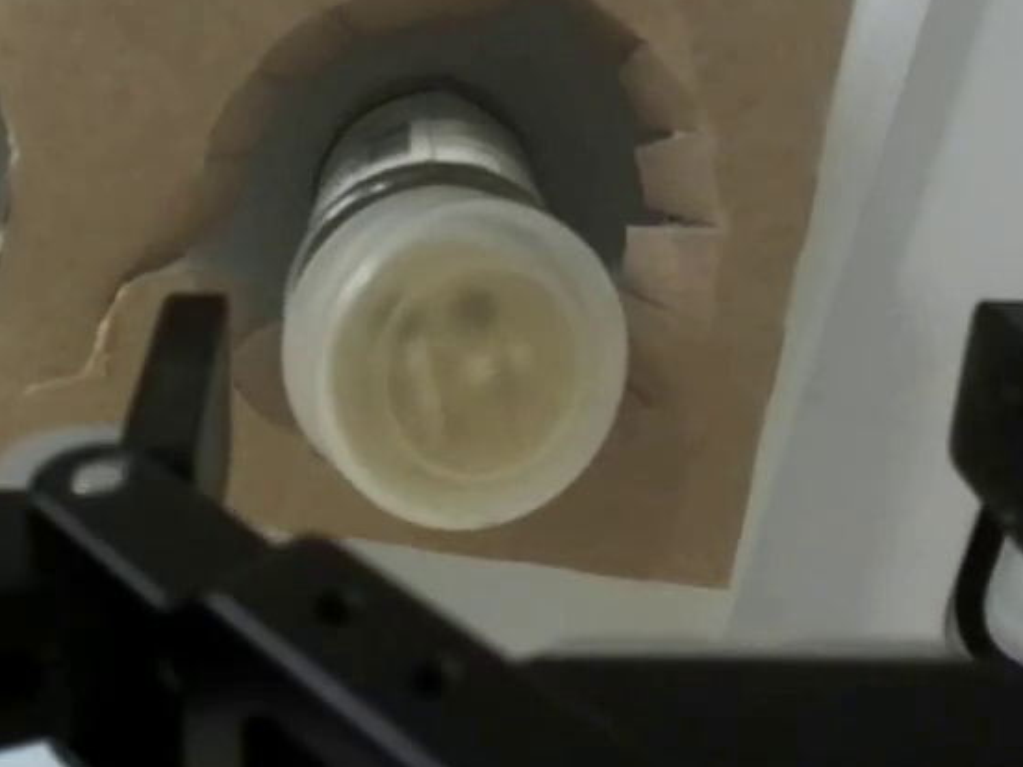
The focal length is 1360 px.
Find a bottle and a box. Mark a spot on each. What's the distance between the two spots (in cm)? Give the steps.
Bottle: at (451, 319), depth ≈ 17.8 cm
Box: at (99, 106), depth ≈ 20.9 cm
Offset across the image ≈ 6.0 cm
Depth offset = 20.9 − 17.8 = 3.1 cm
Straight-line distance = √(offset across the image² + depth offset²) = √(6.0² + 3.1²) = 6.8 cm
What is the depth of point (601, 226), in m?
0.222
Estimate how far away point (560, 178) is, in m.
0.224
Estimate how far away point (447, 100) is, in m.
0.225
